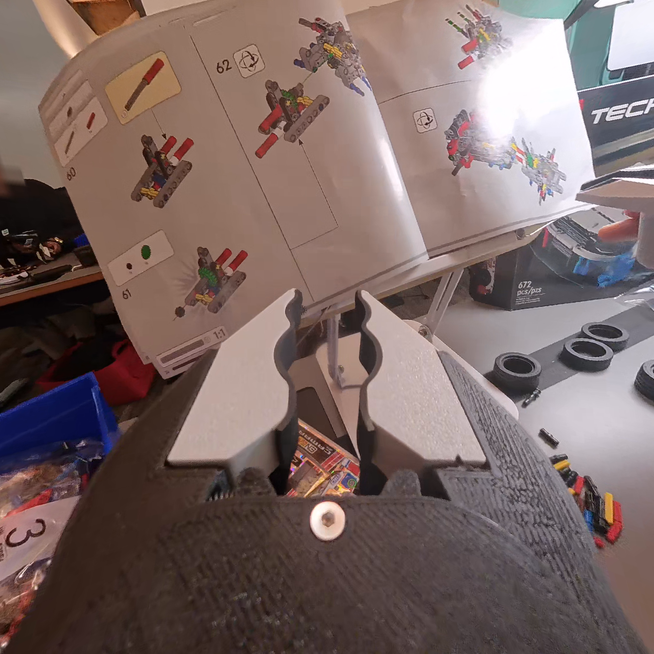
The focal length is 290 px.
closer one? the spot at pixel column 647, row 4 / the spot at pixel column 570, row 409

The spot at pixel column 570, row 409.

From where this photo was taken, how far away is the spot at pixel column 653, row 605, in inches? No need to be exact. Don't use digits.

Seven inches.

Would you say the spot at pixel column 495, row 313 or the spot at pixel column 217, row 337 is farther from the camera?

The spot at pixel column 495, row 313.

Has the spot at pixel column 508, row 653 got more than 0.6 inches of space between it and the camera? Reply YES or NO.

YES.

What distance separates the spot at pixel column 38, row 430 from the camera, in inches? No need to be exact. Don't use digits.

Eleven inches.

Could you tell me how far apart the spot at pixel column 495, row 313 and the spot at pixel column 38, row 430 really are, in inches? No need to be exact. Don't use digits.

Twenty-two inches.

